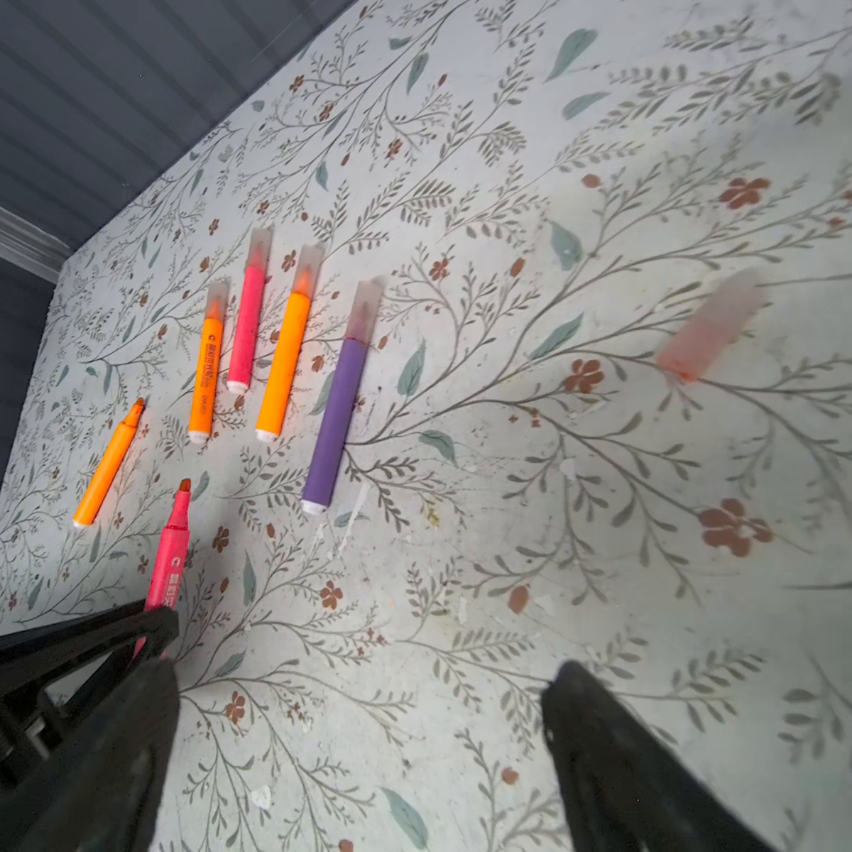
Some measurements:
Ignoring the half of the frame that the orange pen at [125, 430] is missing from, which half remains to look at, left or right?
Left
If we keep only the pixel columns to the right of the orange pen at [125, 430]'s center, is the translucent pen cap at [370, 288]'s center kept?
Yes
If I widen the canvas only on the side opposite where the pink pen at [167, 572] lies relative to the gripper, do I extend the right or left edge?
Right
If this image were shown on a transparent display and viewed from its front, is the pink pen at [167, 572] to the left or right of the translucent pen cap at [370, 288]?
Left
If a torch held at the camera lights two identical objects, which ends up lit more strongly, the pink pen at [167, 572] or the orange pen at [125, 430]?
The pink pen
Which side of the photo, top or bottom, should a crop start from so that the pink pen at [167, 572] disappears before the orange pen at [125, 430]?
Bottom
